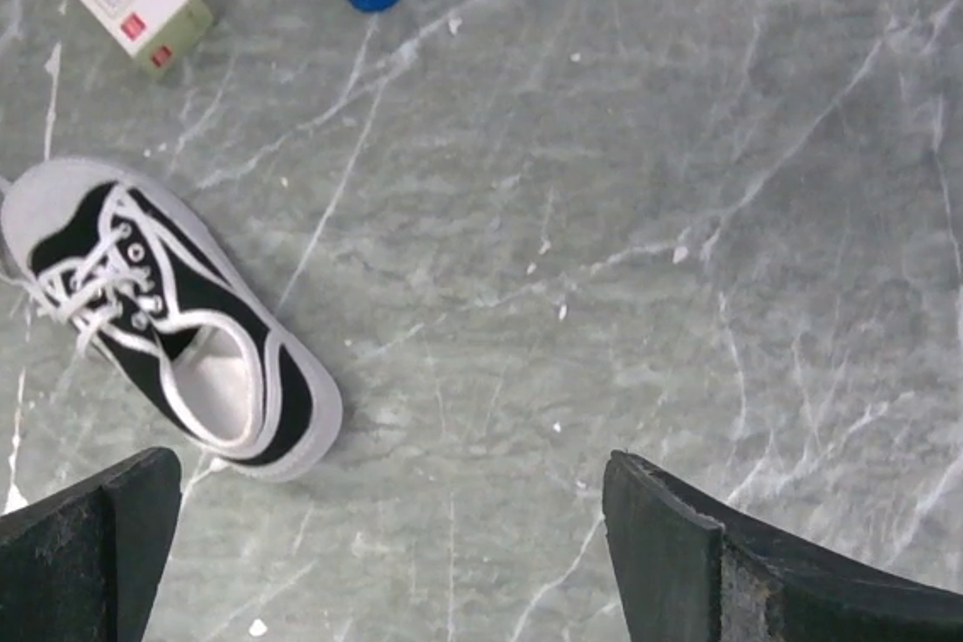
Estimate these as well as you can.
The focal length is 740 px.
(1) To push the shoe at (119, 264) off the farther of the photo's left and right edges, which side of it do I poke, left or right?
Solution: Left
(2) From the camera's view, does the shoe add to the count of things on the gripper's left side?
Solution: Yes
